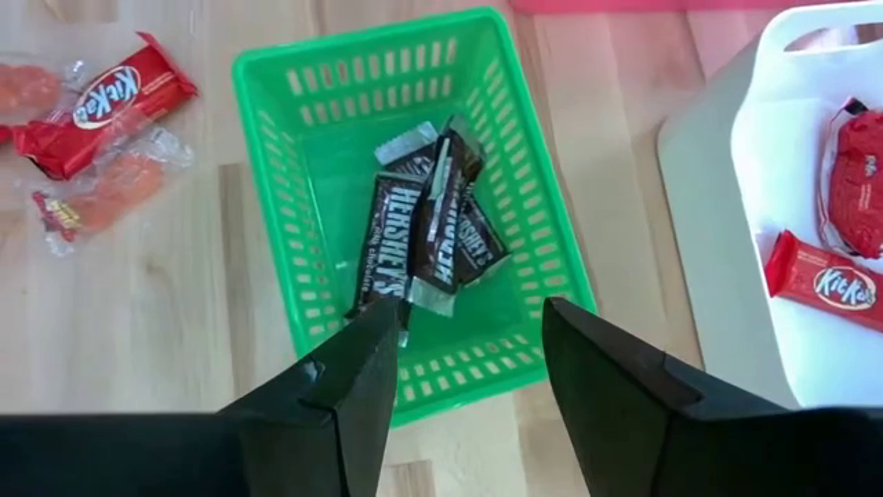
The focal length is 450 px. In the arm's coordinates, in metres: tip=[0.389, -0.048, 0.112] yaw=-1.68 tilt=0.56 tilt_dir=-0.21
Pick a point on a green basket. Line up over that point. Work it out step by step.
Green basket: at (341, 90)
Where the gripper would land: (446, 329)
Gap right in the picture ≈ -0.050 m
Gap up in the picture ≈ 0.106 m
Picture right, in the arm's axes = (cos(yaw), sin(yaw)) = (cos(-1.68), sin(-1.68)) = (-0.109, -0.994)
Picture up, in the arm's axes = (-sin(yaw), cos(yaw)) = (0.994, -0.109)
Move = gap right × picture right + gap up × picture up = -0.050 × (-0.109, -0.994) + 0.106 × (0.994, -0.109) = (0.111, 0.038) m
Goal = tip + move = (0.389, -0.048) + (0.111, 0.038) = (0.500, -0.010) m
Length of the move = √(0.111² + 0.038²) = 0.117 m
Lined up to begin with (within 0.02 m)? 0.117 ≥ 0.02, so no
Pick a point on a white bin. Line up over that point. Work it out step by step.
White bin: at (759, 354)
Where the gripper would land: (446, 329)
Gap right in the picture ≈ 0.132 m
Gap up in the picture ≈ -0.011 m
Picture right, in the arm's axes = (cos(yaw), sin(yaw)) = (cos(-1.68), sin(-1.68)) = (-0.109, -0.994)
Picture up, in the arm's axes = (-sin(yaw), cos(yaw)) = (0.994, -0.109)
Move = gap right × picture right + gap up × picture up = 0.132 × (-0.109, -0.994) + (-0.011) × (0.994, -0.109) = (-0.025, -0.130) m
Goal = tip + move = (0.389, -0.048) + (-0.025, -0.130) = (0.364, -0.178) m
Length of the move = √((-0.025)² + (-0.130)²) = 0.132 m
Lined up to begin with (within 0.02 m)? 0.132 ≥ 0.02, so no
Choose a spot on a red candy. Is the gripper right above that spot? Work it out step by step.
Red candy: at (140, 90)
Where the gripper would land: (446, 329)
Gap right in the picture ≈ -0.147 m
Gap up in the picture ≈ 0.111 m
Picture right, in the arm's axes = (cos(yaw), sin(yaw)) = (cos(-1.68), sin(-1.68)) = (-0.109, -0.994)
Picture up, in the arm's axes = (-sin(yaw), cos(yaw)) = (0.994, -0.109)
Move = gap right × picture right + gap up × picture up = -0.147 × (-0.109, -0.994) + 0.111 × (0.994, -0.109) = (0.126, 0.134) m
Goal = tip + move = (0.389, -0.048) + (0.126, 0.134) = (0.515, 0.086) m
Length of the move = √(0.126² + 0.134²) = 0.184 m
Lined up (within 0.02 m)? 0.184 ≥ 0.02, so no
